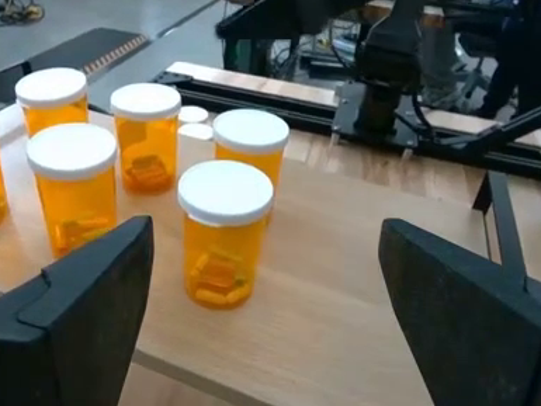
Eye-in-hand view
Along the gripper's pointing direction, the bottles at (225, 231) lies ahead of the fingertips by 8.5 cm.
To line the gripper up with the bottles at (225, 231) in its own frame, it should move 1.5 cm left and 4.4 cm down.
